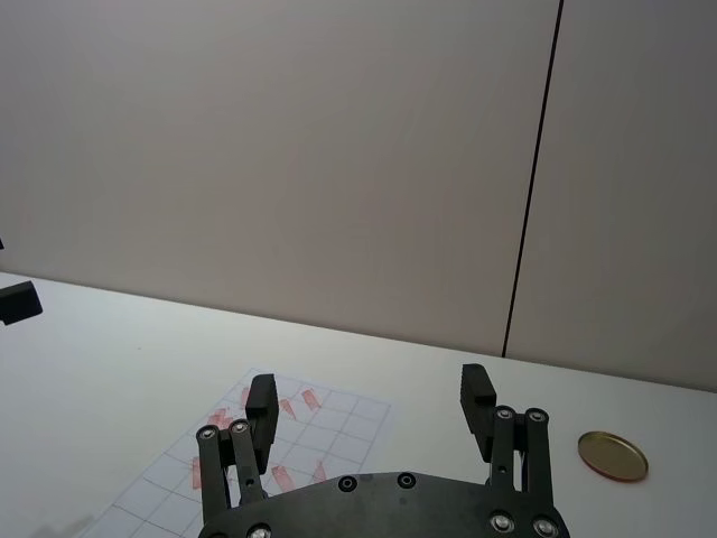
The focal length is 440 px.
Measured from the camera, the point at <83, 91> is 0.65 metres away.
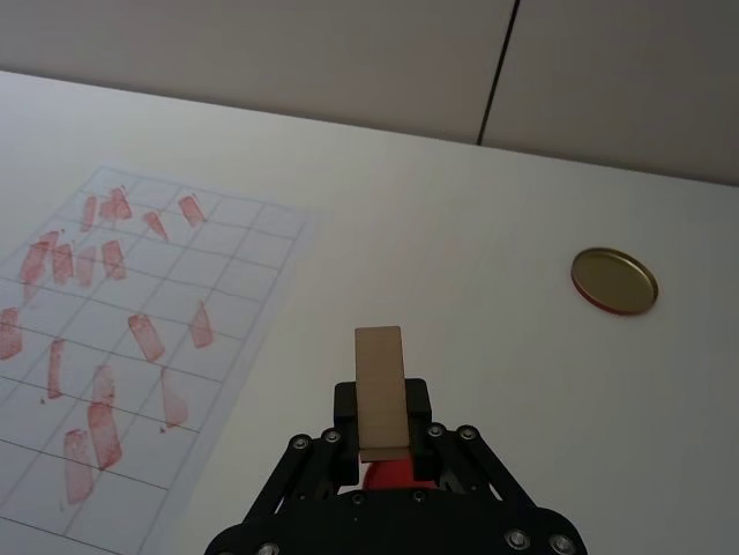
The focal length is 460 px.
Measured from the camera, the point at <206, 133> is 0.43 metres away.
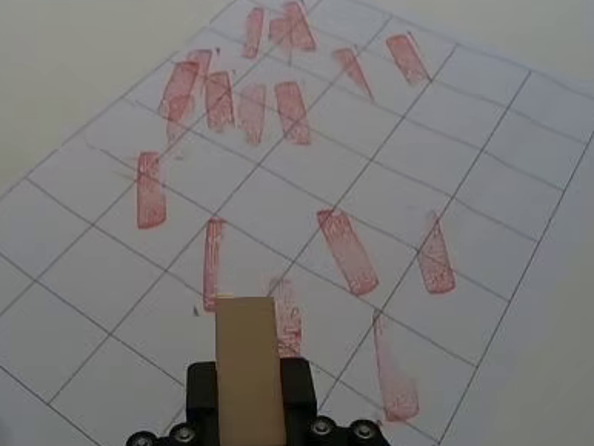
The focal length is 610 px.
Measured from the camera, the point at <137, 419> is 0.21 metres away.
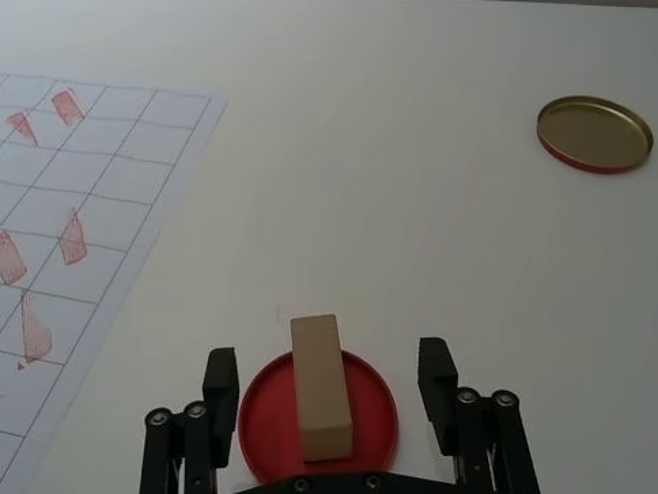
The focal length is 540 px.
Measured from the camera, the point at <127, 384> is 0.24 metres away.
